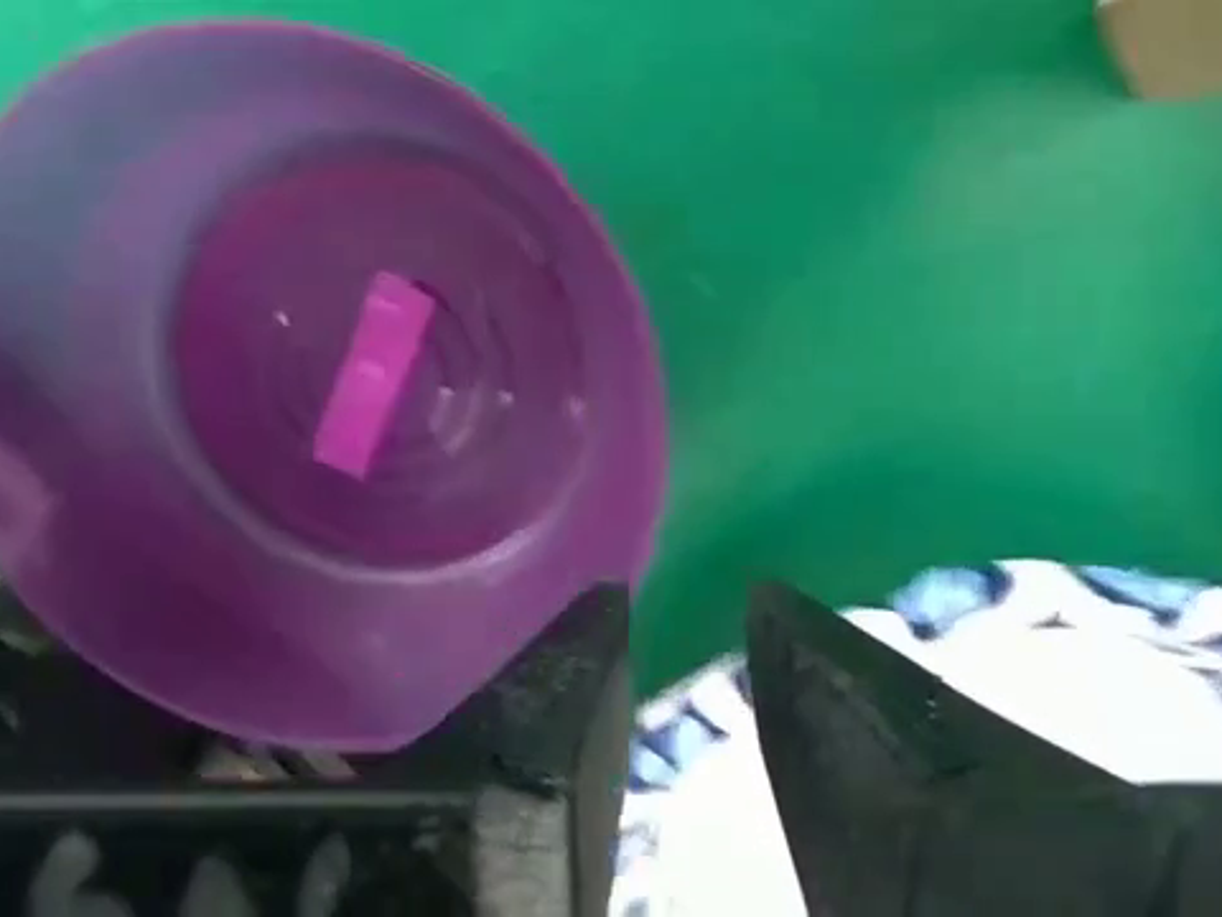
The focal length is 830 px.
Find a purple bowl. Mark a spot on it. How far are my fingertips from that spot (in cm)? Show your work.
Where the fingertips would meet: pixel (692, 611), depth: about 11.0 cm
Purple bowl: pixel (294, 396), depth: about 16.8 cm
Forward = object depth - fingertip depth = 16.8 - 11.0 = 5.8 cm
Right of the fingertips: about -7.6 cm
Down from the fingertips: about -3.4 cm
Straight-line distance = sqrt(forward^2 + right^2 + down^2) = sqrt(5.8^2 + (-7.6)^2 + (-3.4)^2) = 10.1 cm
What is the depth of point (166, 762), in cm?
15.9
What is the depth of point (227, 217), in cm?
15.2
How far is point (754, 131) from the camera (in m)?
0.15
